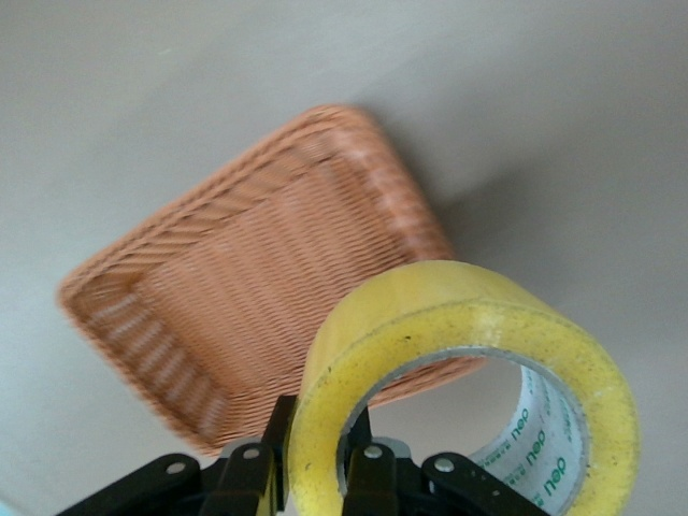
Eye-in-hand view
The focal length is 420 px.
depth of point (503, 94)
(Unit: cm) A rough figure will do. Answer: It's roughly 31 cm from the lens.
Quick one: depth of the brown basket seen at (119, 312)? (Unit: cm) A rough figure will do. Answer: Roughly 42 cm.
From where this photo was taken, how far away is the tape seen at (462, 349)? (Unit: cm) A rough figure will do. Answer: Maybe 11 cm.
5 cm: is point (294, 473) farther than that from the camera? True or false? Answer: True.
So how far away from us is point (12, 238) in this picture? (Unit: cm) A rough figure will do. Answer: I'd say 44 cm.
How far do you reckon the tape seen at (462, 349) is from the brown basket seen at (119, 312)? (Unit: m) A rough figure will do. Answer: I get 0.41 m.
